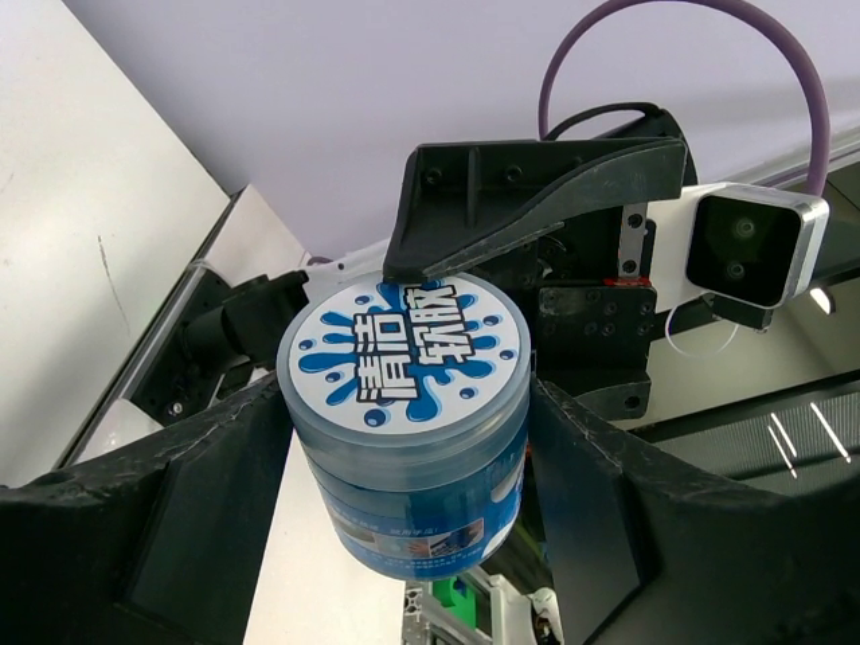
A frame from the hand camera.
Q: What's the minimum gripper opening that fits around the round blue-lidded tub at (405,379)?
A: 2.2 inches
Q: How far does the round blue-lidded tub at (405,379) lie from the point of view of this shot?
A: 4.9 inches
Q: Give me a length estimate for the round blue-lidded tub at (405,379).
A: 3.2 inches
